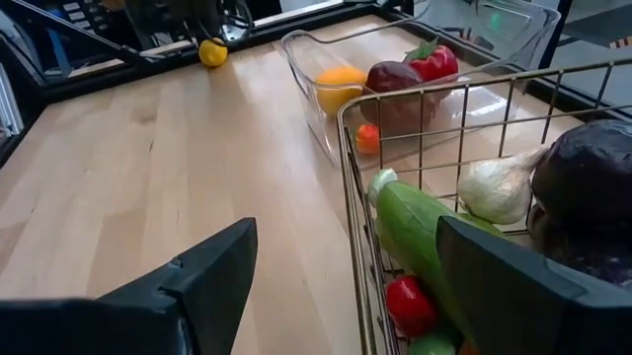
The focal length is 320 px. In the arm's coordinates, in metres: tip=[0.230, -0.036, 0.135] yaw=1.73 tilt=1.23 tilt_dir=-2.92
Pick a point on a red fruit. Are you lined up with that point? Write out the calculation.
Red fruit: pixel (411, 309)
Where the gripper would land if lowered straight down: below the picture
Error right in the picture ≈ 0.027 m
Error up in the picture ≈ 0.017 m
Picture right, in the arm's axes = (cos(yaw), sin(yaw)) = (cos(1.73), sin(1.73)) = (-0.159, 0.987)
Picture up, in the arm's axes = (-sin(yaw), cos(yaw)) = (-0.987, -0.159)
Move = error right · picture right + error up · picture up = 0.027 · (-0.159, 0.987) + 0.017 · (-0.987, -0.159) = (-0.021, 0.024) m
New position = tip + move = (0.230, -0.036) + (-0.021, 0.024) = (0.209, -0.012) m
Length of the move = √((-0.021)² + 0.024²) = 0.032 m
Lined up (within 0.02 m)? 0.032 ≥ 0.02, so no
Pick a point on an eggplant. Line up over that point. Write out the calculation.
Eggplant: pixel (583, 176)
Where the gripper would land if lowered straight down: below the picture
Error right in the picture ≈ 0.130 m
Error up in the picture ≈ 0.063 m
Picture right, in the arm's axes = (cos(yaw), sin(yaw)) = (cos(1.73), sin(1.73)) = (-0.159, 0.987)
Picture up, in the arm's axes = (-sin(yaw), cos(yaw)) = (-0.987, -0.159)
Move = error right · picture right + error up · picture up = 0.130 · (-0.159, 0.987) + 0.063 · (-0.987, -0.159) = (-0.083, 0.118) m
New position = tip + move = (0.230, -0.036) + (-0.083, 0.118) = (0.147, 0.082) m
Length of the move = √((-0.083)² + 0.118²) = 0.144 m
Lined up already (within 0.02 m)? 0.144 ≥ 0.02, so no
